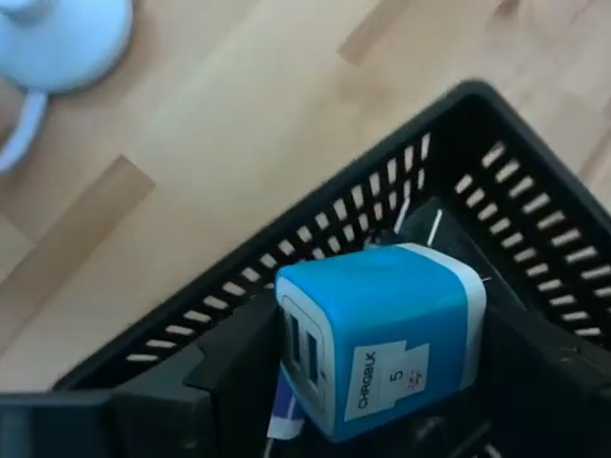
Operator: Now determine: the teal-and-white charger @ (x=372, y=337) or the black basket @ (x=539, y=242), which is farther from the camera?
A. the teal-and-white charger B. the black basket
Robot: B
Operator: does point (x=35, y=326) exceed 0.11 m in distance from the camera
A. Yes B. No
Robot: A
